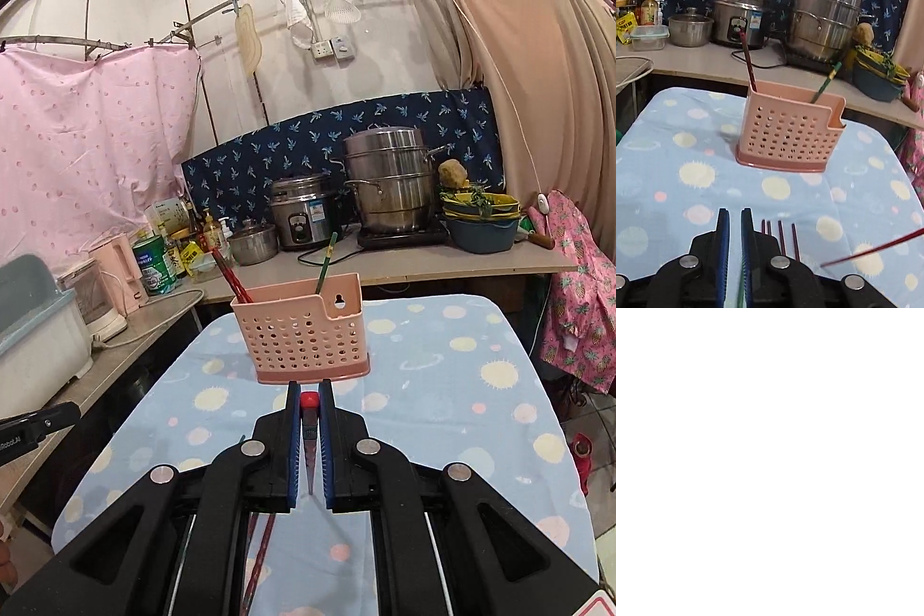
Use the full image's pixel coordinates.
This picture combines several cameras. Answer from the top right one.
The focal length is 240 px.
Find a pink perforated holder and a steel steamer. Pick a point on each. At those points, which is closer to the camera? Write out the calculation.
Pink perforated holder: at (789, 137), depth ≈ 40.4 cm
Steel steamer: at (824, 20), depth ≈ 71.1 cm
Comparison: 40.4 < 71.1
Answer: pink perforated holder
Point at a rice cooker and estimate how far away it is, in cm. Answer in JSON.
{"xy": [738, 20], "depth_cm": 83.1}
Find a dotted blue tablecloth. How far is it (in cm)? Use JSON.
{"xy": [665, 211], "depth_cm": 33.5}
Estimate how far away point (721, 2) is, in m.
0.811
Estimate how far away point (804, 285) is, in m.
0.065
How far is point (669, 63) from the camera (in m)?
0.712
